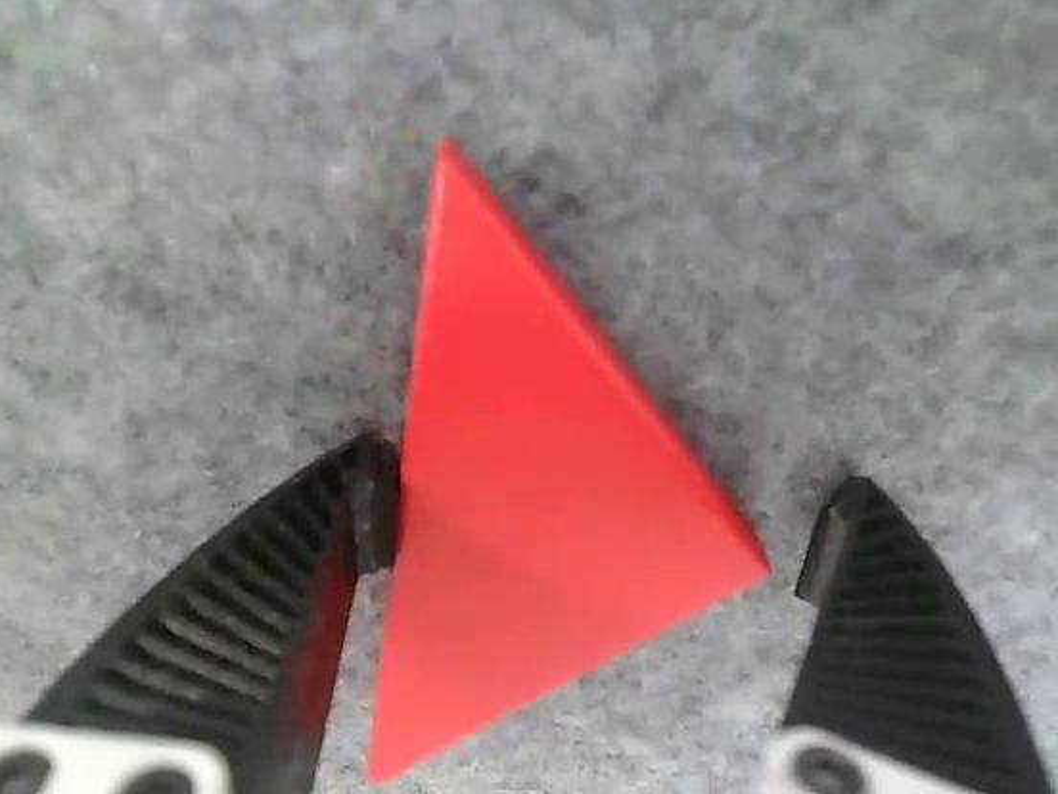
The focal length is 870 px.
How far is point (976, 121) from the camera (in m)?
0.097
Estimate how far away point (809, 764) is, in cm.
7.3
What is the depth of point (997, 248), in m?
0.103
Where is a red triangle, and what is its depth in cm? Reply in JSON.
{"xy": [566, 526], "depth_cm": 11.3}
